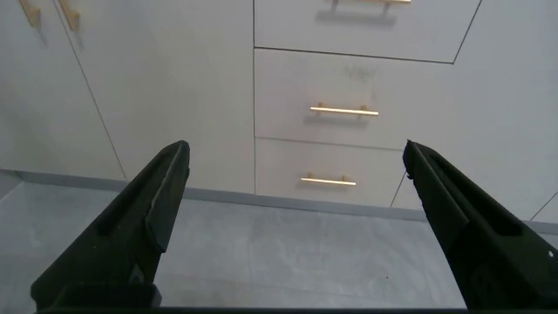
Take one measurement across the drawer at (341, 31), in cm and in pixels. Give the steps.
Real span ≈ 38.9 cm
Opposite edges: (255, 31), (466, 31)
Span in pixels = 466 − 255 = 211 px
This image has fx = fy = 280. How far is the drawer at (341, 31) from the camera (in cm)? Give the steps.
Depth = focal length × real span / span in pixels = 280 × 38.9 / 211 = 51.6 cm
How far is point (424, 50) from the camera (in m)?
0.537
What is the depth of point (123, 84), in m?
0.652
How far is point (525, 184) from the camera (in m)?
0.722
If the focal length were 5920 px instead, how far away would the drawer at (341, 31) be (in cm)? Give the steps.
Depth = focal length × real span / span in pixels = 5920 × 38.9 / 211 = 1091.4 cm
